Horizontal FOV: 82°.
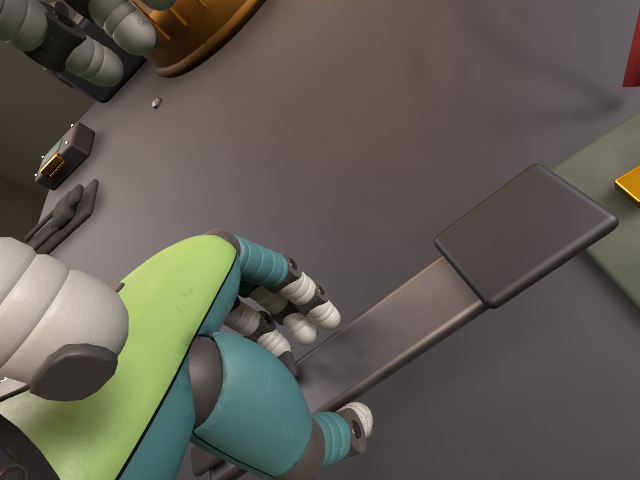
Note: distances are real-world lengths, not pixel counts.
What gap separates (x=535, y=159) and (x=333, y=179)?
0.197 meters

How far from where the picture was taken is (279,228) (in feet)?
1.403

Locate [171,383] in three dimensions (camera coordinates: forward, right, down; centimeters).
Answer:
(8.0, -3.2, 3.1)

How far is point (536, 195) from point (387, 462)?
0.203m

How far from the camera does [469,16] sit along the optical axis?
399mm

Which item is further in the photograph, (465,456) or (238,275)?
(465,456)

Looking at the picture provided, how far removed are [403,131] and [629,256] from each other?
0.740ft

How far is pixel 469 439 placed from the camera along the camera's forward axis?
23.4 centimetres

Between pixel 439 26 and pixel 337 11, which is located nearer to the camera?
pixel 439 26

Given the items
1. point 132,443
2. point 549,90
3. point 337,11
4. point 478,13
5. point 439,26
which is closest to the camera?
point 132,443

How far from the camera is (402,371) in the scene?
0.276 meters

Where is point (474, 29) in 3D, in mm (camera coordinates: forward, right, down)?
(386, 162, -221)

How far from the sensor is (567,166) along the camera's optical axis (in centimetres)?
26.1

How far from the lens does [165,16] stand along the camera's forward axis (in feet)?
2.440

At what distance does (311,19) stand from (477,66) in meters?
0.357

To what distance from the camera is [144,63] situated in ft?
3.667

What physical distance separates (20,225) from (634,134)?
256.7 centimetres

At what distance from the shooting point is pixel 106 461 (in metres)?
0.064

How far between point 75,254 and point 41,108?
1.603 meters

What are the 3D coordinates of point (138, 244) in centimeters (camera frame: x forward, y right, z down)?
(61.7, -30.5, 0.8)

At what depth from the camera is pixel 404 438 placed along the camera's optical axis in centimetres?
25.5

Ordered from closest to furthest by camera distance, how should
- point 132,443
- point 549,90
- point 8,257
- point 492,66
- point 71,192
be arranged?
point 8,257
point 132,443
point 549,90
point 492,66
point 71,192

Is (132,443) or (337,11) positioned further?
(337,11)
